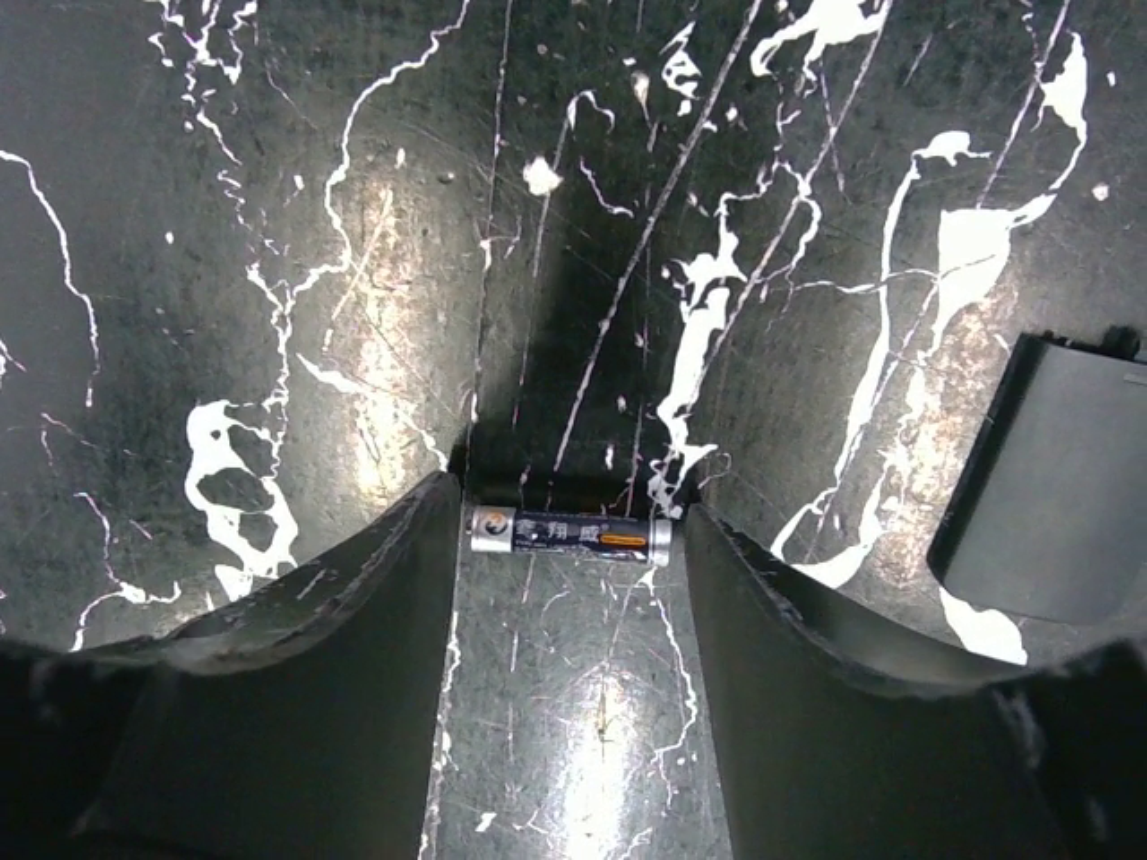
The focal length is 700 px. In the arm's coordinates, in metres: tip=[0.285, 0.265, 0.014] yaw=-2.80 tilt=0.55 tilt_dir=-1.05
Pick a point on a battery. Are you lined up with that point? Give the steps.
Battery: pixel (499, 529)
Going straight down, the gripper lands at: (572, 528)
Offset right in the picture ~ -0.016 m
Offset up in the picture ~ 0.000 m
Picture right, in the arm's axes = (cos(yaw), sin(yaw)) = (cos(-2.80), sin(-2.80)) = (-0.942, -0.335)
Picture up, in the arm's axes = (-sin(yaw), cos(yaw)) = (0.335, -0.942)
Move = offset right * picture right + offset up * picture up = -0.016 * (-0.942, -0.335) + 0.000 * (0.335, -0.942) = (0.015, 0.005) m
Target = tip + move = (0.285, 0.265) + (0.015, 0.005) = (0.300, 0.270) m
Distance to move = sqrt(0.015**2 + 0.005**2) = 0.016 m
Lined up (within 0.02 m)? 0.016 < 0.02, so yes
